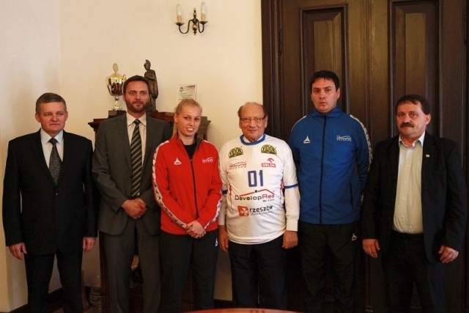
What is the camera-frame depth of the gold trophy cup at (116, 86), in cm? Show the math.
Edge pixels: (118, 69), (112, 109)
Real size parallel to the image plane ≈ 30.3 cm
Size in pixels = √((118 − 112)² + (109 − 69)²) = 40 px
Focal length ≈ 410 px
Depth = focal length × real size / size in pixels = 410 × 30.3 / 40 = 310.6 cm
